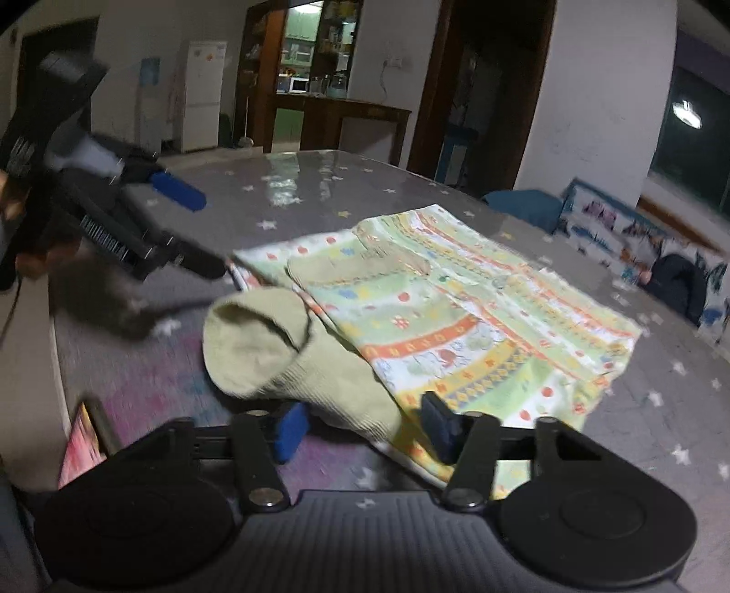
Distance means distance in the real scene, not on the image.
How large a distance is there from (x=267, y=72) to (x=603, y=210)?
156.46 inches

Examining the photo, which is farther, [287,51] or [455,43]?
[287,51]

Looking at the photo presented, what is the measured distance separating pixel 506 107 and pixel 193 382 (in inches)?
167.45

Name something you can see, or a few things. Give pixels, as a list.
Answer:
- khaki cuff [292, 356]

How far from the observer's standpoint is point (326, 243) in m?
0.318

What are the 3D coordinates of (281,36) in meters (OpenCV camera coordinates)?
(-1.048, -3.455, 3.055)

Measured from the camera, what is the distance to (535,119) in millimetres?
1658

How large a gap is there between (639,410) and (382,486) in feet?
0.793

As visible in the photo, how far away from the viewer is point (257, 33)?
10.093 ft

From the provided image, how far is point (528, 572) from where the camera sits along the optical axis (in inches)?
1.39

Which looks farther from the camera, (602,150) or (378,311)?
(602,150)

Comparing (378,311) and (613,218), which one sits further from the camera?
(613,218)

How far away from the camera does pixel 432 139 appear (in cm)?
235.2

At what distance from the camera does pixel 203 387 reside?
0.594ft

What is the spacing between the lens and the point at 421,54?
1969 mm

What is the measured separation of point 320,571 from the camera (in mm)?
38

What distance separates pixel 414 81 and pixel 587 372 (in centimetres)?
261.7

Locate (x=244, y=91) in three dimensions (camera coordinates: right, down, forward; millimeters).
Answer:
(-1594, -2941, 3543)
